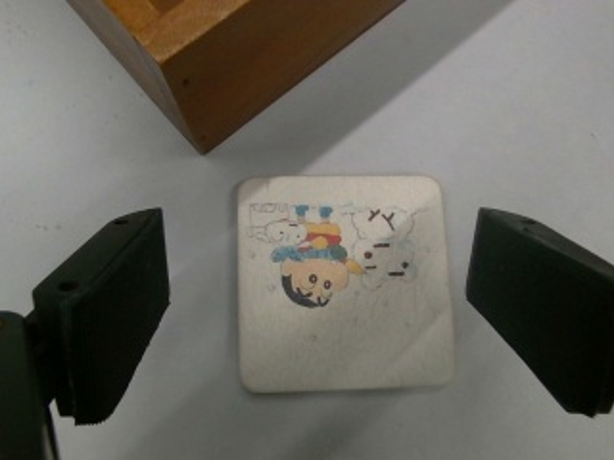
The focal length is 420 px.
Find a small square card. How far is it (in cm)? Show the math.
Location: (346, 311)
Edge pixels: (340, 177), (348, 387)
Apparent size = √((348 - 340)² + (387 - 177)²) = 210 px
Real size ≈ 5.7 cm
Distance from the camera = focal length · real size / apparent size = 420 · 5.7 / 210 = 11.4 cm
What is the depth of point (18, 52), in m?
0.125
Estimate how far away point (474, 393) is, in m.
0.115
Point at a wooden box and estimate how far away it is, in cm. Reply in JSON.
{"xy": [215, 54], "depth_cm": 8.3}
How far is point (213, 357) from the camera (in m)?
0.113
